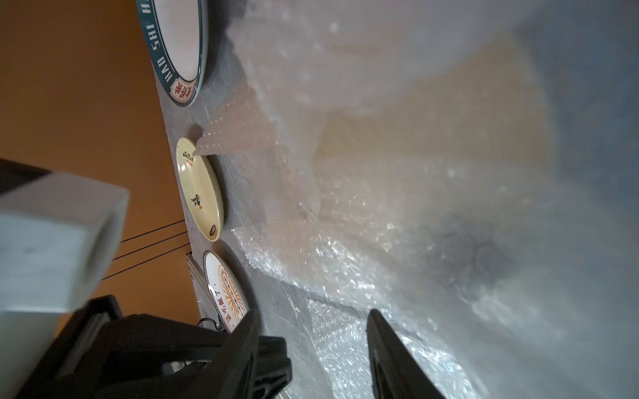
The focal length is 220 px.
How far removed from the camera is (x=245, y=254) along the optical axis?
1.063ft

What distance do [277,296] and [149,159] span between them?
42.1 centimetres

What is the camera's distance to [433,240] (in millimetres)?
121

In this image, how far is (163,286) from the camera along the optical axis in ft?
2.03

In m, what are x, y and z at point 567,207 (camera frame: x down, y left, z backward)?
(0.004, -0.094, -0.082)

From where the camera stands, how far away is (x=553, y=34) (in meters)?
0.07

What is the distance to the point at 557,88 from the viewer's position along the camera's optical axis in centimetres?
7.6

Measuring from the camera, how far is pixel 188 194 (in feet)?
1.32

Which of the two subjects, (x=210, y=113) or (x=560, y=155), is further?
(x=210, y=113)

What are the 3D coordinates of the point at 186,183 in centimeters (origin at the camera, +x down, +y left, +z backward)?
(-2.1, 22.4, -39.7)

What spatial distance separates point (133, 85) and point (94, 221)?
0.51 m

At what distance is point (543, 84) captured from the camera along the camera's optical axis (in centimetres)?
7.8

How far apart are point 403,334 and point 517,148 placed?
0.12 m

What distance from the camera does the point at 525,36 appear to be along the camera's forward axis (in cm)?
7.8

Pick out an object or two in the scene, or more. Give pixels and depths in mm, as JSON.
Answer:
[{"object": "dark blotch", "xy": [474, 256], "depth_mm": 109}]

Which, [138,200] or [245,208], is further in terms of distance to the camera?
[138,200]

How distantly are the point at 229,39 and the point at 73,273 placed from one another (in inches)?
8.65

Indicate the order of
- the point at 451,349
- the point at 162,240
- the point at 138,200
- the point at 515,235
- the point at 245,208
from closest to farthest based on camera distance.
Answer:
the point at 515,235 < the point at 451,349 < the point at 245,208 < the point at 138,200 < the point at 162,240
